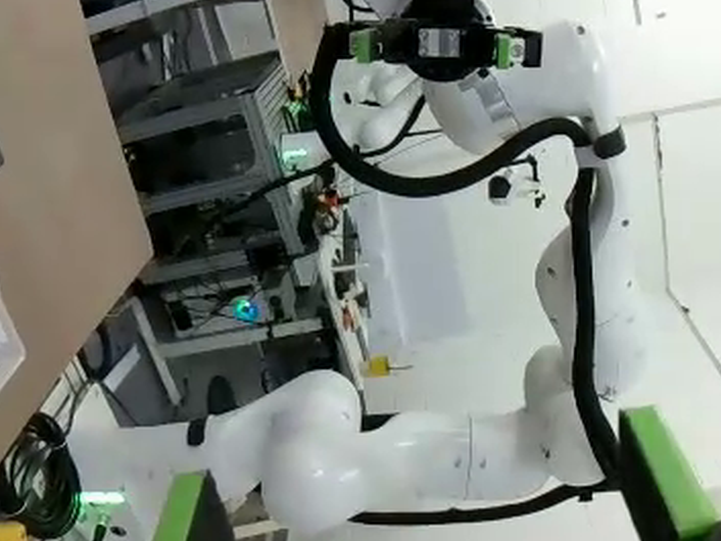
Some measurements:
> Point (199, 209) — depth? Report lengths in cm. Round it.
275 cm
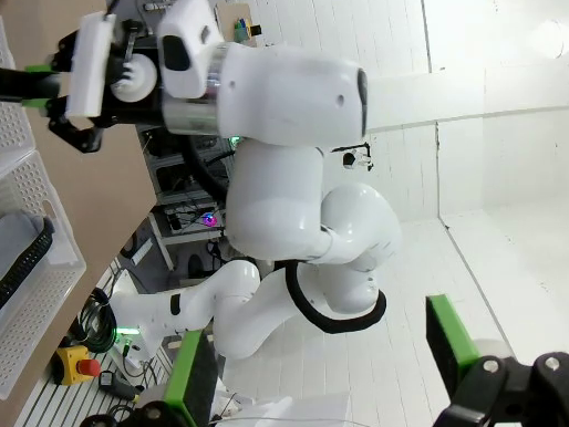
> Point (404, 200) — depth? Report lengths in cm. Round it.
400 cm
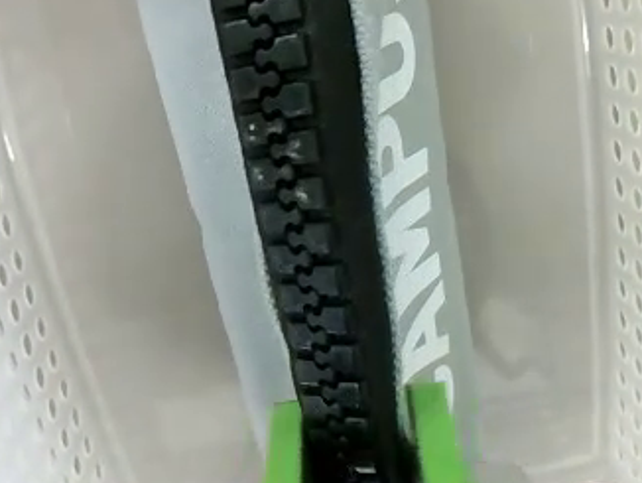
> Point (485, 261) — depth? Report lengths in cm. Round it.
23 cm
